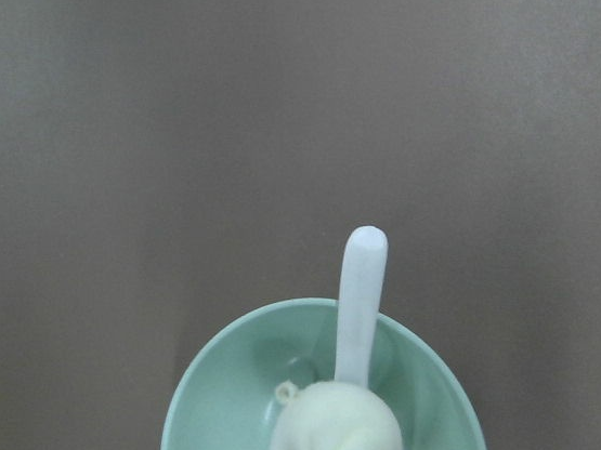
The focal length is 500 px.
Input: which one closer to camera, the spot at 160,84 or the spot at 451,449?
Output: the spot at 451,449
Input: Tell me the distance from the camera to the spot at 381,228.
Output: roughly 27.1 cm
Input: Is the separation between the spot at 585,232 and the camera under 40 cm? Reply YES or NO.
Output: YES
